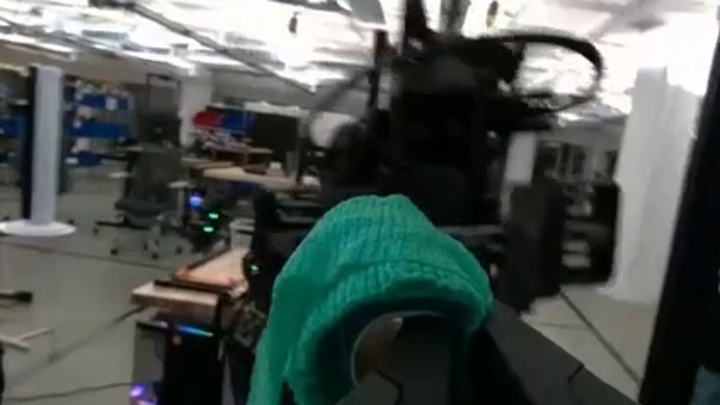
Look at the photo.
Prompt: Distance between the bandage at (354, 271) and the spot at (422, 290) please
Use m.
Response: 0.014m.

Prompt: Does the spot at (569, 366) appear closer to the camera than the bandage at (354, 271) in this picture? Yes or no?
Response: Yes.

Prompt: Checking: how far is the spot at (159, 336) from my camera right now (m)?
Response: 2.261m.

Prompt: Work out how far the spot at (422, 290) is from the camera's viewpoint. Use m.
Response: 0.092m.

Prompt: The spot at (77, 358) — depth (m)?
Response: 3.023m.

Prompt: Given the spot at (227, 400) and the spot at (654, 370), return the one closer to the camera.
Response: The spot at (654, 370).

